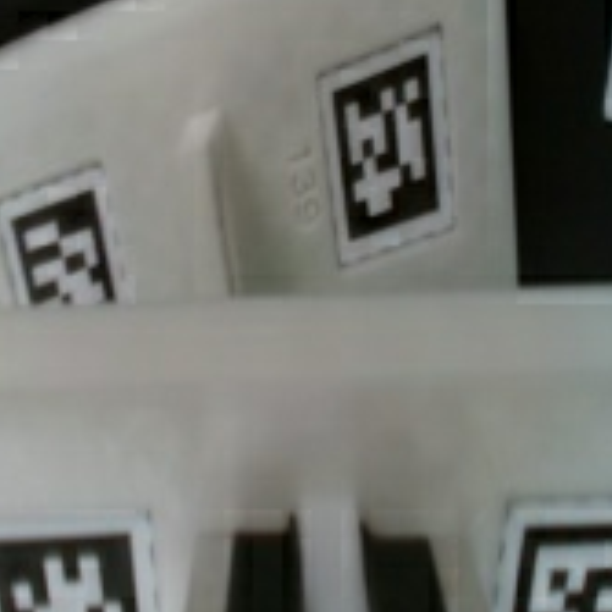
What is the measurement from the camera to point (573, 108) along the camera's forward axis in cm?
13.4

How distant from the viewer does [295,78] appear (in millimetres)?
120

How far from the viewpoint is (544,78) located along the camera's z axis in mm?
132

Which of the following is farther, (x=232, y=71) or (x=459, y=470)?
(x=232, y=71)

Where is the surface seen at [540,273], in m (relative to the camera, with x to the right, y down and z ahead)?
(0.057, -0.005, 0.144)

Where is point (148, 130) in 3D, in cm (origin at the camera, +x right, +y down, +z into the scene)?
(-3.4, -2.1, 12.4)

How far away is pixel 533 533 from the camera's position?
0.075 meters

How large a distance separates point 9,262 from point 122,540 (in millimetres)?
77

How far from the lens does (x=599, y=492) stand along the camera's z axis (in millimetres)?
73

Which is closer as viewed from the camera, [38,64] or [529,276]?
[38,64]

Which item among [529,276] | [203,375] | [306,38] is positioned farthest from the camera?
[529,276]

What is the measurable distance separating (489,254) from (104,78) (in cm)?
8.6

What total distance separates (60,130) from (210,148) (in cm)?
3.9

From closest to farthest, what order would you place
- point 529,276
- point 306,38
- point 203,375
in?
1. point 203,375
2. point 306,38
3. point 529,276

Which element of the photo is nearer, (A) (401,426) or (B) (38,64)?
(A) (401,426)

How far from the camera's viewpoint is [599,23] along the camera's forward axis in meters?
0.129

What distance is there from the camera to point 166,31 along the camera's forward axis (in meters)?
0.119

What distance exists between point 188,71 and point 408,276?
54mm

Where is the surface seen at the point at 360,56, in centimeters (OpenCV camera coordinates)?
(1.1, -2.9, 11.9)

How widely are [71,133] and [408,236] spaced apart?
75 millimetres

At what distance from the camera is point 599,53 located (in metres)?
0.131

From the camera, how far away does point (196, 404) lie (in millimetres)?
68
